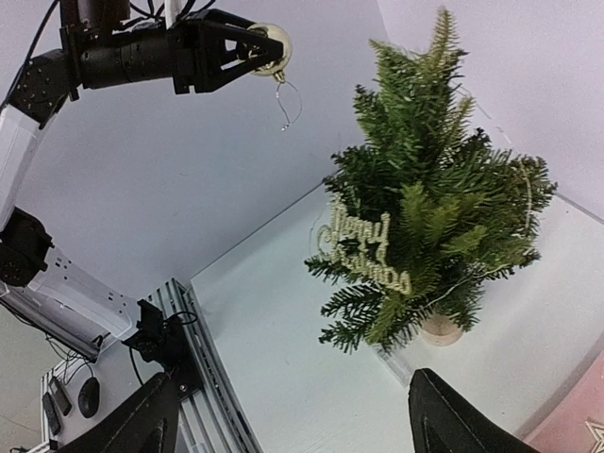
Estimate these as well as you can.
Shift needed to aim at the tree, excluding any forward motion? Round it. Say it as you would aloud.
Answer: eleven centimetres right and two centimetres up
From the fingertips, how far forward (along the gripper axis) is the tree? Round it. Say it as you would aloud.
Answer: twelve centimetres
